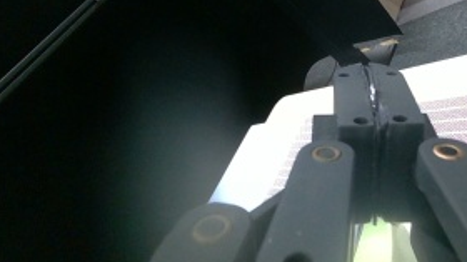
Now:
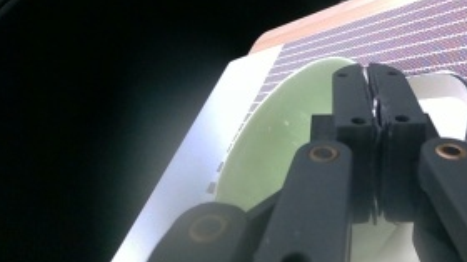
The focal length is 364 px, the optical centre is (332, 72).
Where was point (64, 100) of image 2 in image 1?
[88, 144]
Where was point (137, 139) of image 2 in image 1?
[154, 181]
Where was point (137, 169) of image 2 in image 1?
[153, 211]
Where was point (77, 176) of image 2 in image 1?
[96, 218]
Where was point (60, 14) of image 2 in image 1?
[90, 61]
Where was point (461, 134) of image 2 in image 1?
hidden
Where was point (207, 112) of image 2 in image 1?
[229, 177]
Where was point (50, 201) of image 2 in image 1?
[69, 243]
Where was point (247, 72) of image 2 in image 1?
[268, 141]
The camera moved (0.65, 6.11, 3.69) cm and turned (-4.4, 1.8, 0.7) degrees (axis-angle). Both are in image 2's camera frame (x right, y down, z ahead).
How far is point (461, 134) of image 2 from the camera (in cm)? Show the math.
Same point in image 1: hidden, so can't triangulate
Depth: about 20.0 cm
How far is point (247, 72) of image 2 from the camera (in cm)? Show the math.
Same point in image 1: (268, 141)
Lens distortion: small
With the camera's turn undone = (268, 141) rotated by (4.4, -1.8, -0.7) degrees = (258, 114)
Disparity in y = 114 - 72 = 42 px
Pixels from centre = 114 - 72 = 42 px
Depth = (focal length * move down - pixels from centre * move ahead) / disparity = (364 * 6.11 - 42 * 3.69) / 42 = (2224.04 - 154.98) / 42 = 2069.06 / 42 = 49.3 cm
